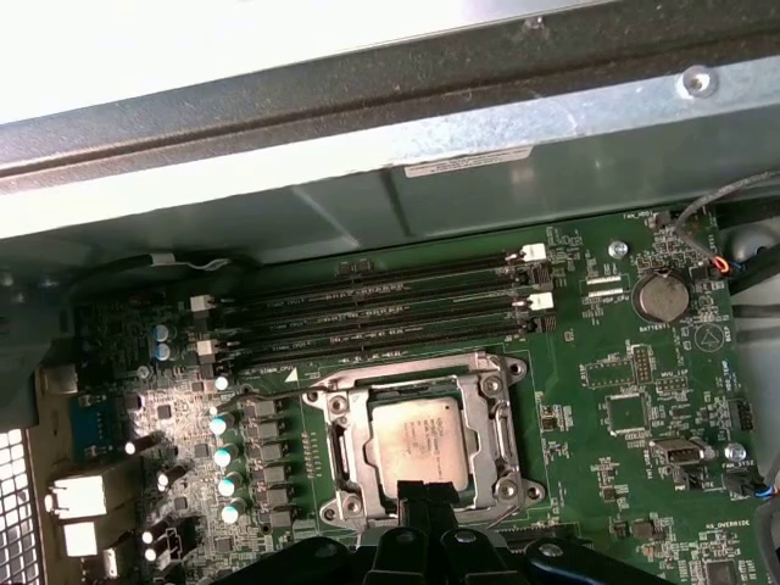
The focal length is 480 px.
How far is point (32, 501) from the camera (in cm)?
20.1
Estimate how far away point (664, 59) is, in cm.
7.0
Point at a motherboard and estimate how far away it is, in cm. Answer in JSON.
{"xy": [634, 404], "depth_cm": 21.2}
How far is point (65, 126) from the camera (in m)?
0.08
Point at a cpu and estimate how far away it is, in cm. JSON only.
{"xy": [421, 443], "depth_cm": 21.3}
